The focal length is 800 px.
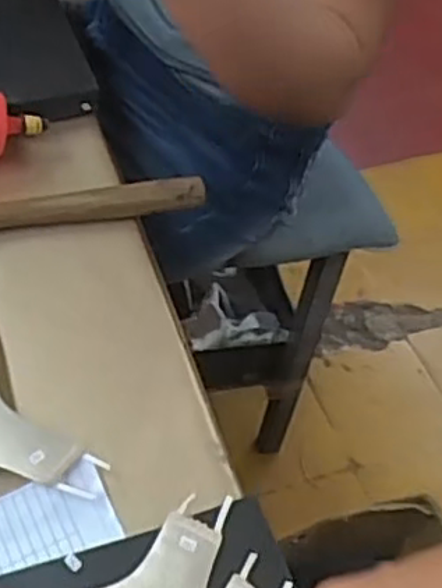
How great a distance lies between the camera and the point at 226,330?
112.2 cm

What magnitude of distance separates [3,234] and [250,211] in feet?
0.99

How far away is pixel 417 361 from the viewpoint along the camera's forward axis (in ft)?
4.54

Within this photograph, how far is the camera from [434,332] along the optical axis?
1.42 meters

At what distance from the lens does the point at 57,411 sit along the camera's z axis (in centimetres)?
43.8

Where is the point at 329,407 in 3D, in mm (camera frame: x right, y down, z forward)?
(168, 178, 1310)

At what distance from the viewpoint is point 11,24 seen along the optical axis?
0.64m

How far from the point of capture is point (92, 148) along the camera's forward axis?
57.7cm

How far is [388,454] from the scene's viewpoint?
127.6 centimetres

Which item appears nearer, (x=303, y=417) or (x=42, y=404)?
(x=42, y=404)

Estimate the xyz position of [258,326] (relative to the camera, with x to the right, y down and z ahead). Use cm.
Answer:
(5.0, 4.5, 113.5)

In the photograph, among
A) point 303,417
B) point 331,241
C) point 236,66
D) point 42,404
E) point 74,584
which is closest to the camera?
point 74,584

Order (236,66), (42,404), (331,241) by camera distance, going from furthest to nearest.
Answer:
(331,241)
(236,66)
(42,404)

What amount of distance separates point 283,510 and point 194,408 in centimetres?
75.7

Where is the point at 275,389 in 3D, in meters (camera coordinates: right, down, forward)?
(0.071, 0.128, 1.112)

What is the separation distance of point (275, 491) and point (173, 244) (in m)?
0.57

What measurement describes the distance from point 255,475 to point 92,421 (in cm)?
79.8

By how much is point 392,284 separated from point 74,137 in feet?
3.39

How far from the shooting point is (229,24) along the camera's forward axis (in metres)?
0.45

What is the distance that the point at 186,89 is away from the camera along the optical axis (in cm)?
69.3

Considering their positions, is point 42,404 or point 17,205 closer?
point 42,404

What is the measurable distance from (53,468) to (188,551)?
0.08 metres

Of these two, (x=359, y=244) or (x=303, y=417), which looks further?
(x=303, y=417)
